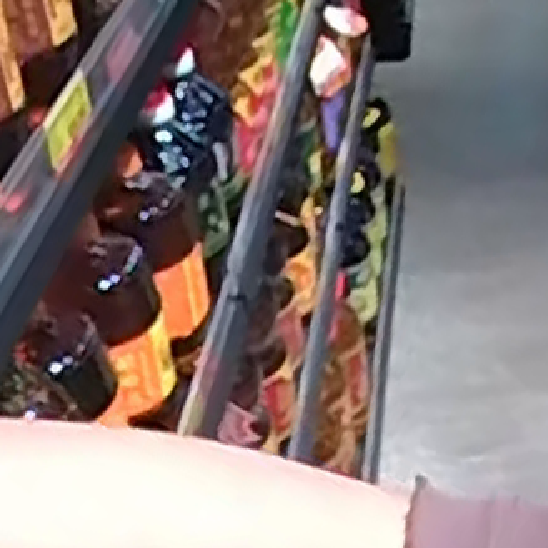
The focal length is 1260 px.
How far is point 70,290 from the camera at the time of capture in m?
1.035

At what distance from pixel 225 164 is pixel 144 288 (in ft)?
1.150

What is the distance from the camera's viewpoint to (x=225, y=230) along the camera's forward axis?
1.351 m

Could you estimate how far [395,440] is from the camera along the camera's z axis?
8.354ft

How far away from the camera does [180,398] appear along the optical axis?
3.985 feet

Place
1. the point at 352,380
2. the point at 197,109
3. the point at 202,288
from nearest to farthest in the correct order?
the point at 202,288 < the point at 197,109 < the point at 352,380

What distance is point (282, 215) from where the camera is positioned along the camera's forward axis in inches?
76.27

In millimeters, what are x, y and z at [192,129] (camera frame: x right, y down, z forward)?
(-87, -155, 1357)

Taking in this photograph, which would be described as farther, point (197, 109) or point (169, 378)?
point (197, 109)

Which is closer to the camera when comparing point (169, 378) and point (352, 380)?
point (169, 378)

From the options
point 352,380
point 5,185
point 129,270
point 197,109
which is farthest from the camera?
point 352,380

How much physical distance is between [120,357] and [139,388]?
4.2cm

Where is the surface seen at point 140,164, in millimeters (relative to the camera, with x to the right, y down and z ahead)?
(-122, -101, 1168)

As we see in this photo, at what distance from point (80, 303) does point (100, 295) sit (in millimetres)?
44

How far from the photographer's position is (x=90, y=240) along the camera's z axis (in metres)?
1.089

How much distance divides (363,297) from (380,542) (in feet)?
7.228

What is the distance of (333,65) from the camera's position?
8.294 feet

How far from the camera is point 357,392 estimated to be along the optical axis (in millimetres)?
2281

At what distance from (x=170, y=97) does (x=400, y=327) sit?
5.286 ft

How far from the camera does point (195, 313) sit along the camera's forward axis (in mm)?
1222

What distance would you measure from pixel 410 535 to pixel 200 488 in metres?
0.049

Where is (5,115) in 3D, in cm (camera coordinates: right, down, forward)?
(-16.3, -9.6, 77.6)

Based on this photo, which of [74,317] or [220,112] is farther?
[220,112]
